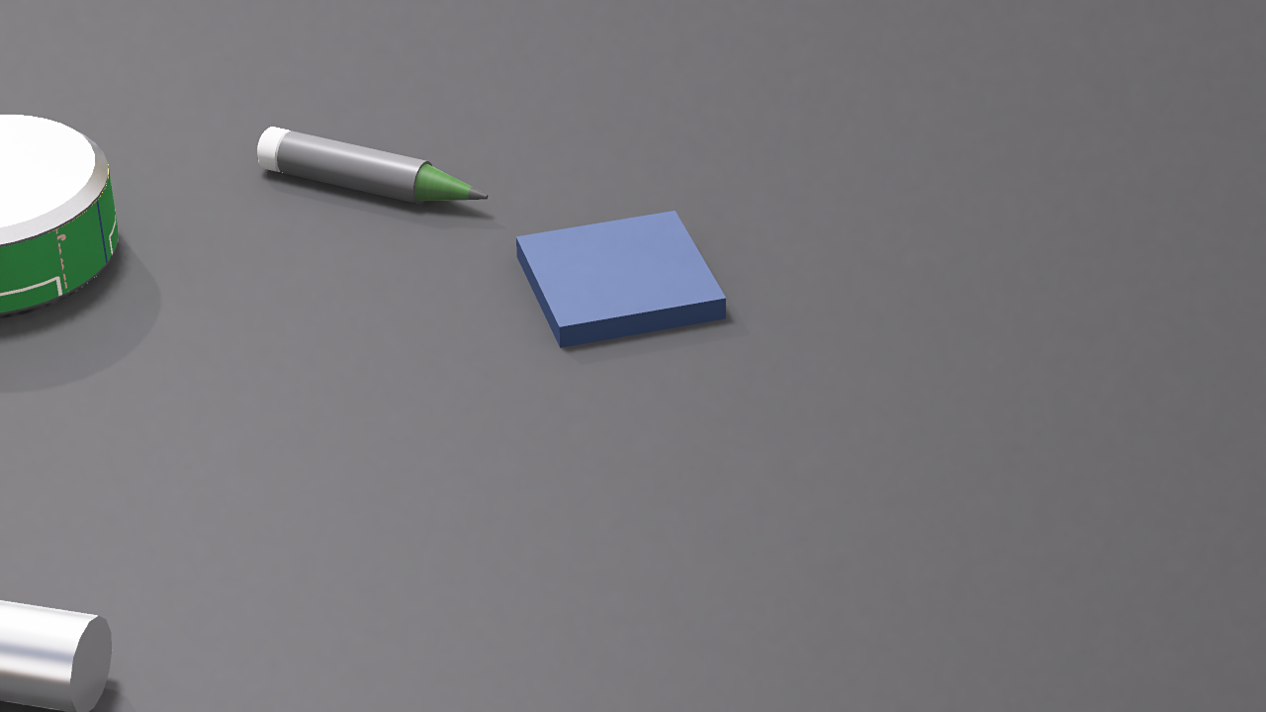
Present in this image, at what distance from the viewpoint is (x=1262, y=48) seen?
38.93 inches

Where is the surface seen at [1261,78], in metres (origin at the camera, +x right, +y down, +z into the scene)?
(0.241, -0.107, 0.970)

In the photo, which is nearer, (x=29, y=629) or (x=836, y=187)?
(x=29, y=629)

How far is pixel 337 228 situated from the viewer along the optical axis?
888 millimetres

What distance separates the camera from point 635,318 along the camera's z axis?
829mm

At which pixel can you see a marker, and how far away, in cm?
(359, 168), 89.7 cm

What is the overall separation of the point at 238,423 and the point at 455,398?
0.225ft

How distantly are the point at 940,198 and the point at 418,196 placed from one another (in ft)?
0.609

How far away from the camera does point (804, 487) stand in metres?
0.766

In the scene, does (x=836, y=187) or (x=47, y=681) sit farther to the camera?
(x=836, y=187)

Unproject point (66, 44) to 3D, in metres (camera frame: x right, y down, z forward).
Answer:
(-0.225, -0.124, 1.001)

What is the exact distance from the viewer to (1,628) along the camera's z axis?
26.66 inches

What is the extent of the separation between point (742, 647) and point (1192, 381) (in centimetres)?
19.4

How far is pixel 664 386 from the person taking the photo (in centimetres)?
80.9

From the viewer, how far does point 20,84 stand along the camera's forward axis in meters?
0.975

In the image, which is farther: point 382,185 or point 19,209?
point 382,185

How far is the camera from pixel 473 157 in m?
0.927
